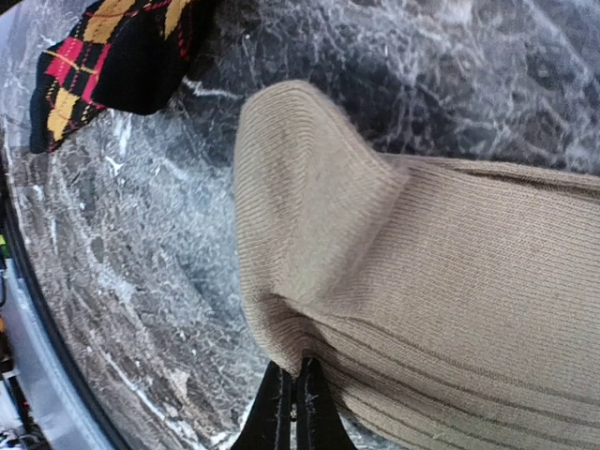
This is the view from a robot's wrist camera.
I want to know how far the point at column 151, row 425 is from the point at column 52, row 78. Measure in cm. 24.1 cm
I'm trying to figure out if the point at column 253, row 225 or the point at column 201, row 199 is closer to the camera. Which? the point at column 253, row 225
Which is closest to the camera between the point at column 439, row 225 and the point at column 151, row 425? the point at column 439, row 225
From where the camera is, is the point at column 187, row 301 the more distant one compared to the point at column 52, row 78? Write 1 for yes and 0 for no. 0
